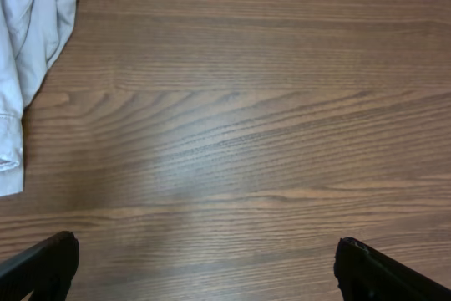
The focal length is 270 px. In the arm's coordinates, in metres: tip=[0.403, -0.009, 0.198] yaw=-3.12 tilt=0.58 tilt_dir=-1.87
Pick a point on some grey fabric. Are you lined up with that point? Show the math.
Grey fabric: pixel (3, 36)
Spot straight below the gripper: (168, 198)
Gap right in the image ≈ -0.145 m
Gap up in the image ≈ 0.141 m
Image right, in the arm's axes = (cos(yaw), sin(yaw)) = (cos(-3.12), sin(-3.12)) = (-1.000, -0.022)
Image up, in the arm's axes = (-sin(yaw), cos(yaw)) = (0.022, -1.000)
Move = gap right · image right + gap up · image up = -0.145 · (-1.000, -0.022) + 0.141 · (0.022, -1.000) = (0.148, -0.138) m
New position = tip + move = (0.403, -0.009) + (0.148, -0.138) = (0.551, -0.147) m
Length of the move = √(0.148² + (-0.138)²) = 0.202 m
Lined up (within 0.02 m)? 0.202 ≥ 0.02, so no
